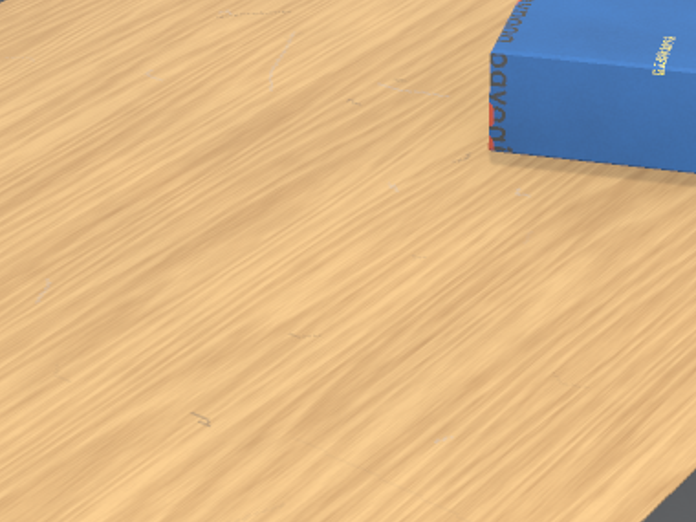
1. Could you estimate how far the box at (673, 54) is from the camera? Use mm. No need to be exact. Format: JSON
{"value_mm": 537}
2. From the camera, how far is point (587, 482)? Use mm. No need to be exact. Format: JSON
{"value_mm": 435}
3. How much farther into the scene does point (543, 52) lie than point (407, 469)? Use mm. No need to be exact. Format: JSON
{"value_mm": 100}
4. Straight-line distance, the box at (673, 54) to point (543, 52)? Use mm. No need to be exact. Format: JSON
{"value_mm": 30}
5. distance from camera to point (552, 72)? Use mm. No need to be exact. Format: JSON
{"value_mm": 539}
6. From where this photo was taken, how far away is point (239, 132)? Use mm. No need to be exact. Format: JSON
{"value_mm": 565}
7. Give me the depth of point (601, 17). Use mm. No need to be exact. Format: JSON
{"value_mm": 556}
